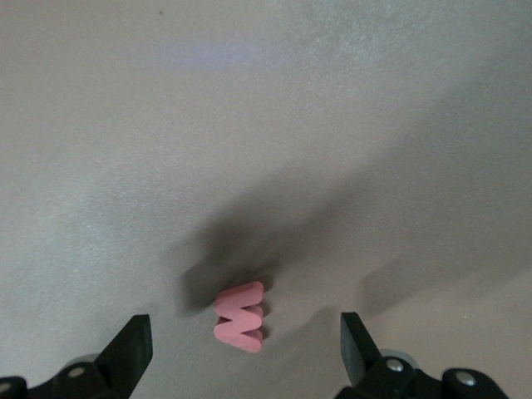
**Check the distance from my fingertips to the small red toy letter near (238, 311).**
0.010 metres

